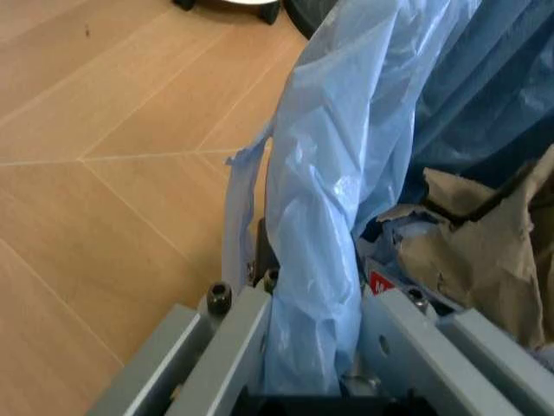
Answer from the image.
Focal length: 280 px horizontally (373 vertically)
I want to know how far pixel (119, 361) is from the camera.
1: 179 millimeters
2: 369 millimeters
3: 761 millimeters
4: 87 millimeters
2

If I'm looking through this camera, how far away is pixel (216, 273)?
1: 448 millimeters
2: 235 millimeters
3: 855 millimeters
1

